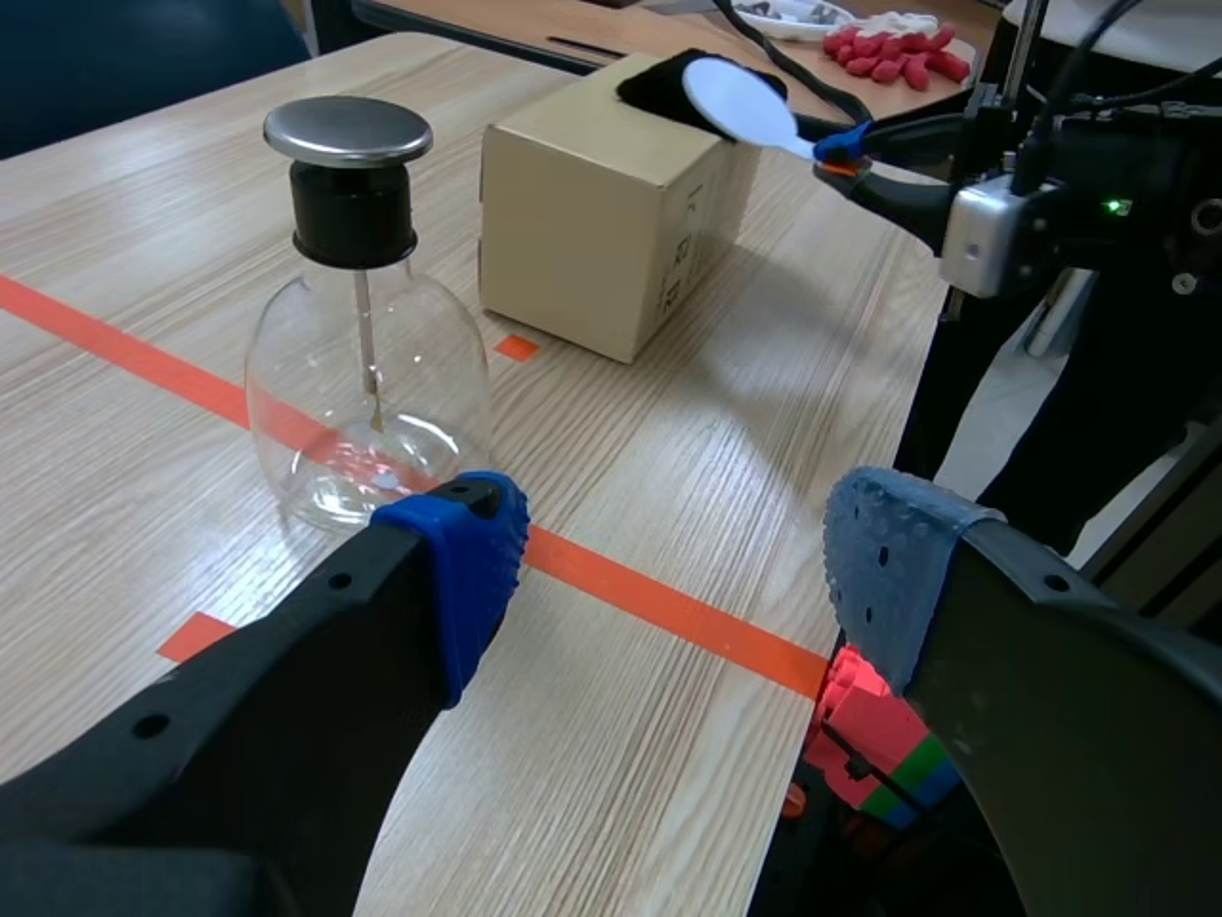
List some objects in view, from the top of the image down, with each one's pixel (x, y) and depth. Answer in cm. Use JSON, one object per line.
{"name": "dark blue chair", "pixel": [69, 67], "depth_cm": 56.0}
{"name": "black cloth", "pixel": [659, 90], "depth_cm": 40.5}
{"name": "beige cardboard box", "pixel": [602, 214], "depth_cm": 36.3}
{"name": "clear glass jar", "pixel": [365, 390], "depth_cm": 26.6}

